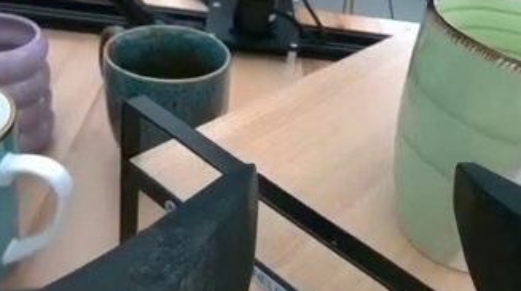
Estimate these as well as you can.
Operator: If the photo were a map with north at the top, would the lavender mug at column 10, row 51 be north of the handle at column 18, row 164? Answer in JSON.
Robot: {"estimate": "yes"}
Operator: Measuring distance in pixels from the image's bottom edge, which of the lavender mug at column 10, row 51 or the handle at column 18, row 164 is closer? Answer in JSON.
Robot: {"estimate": "the handle"}
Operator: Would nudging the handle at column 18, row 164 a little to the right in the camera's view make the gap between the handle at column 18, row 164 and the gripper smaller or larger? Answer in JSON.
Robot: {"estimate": "smaller"}
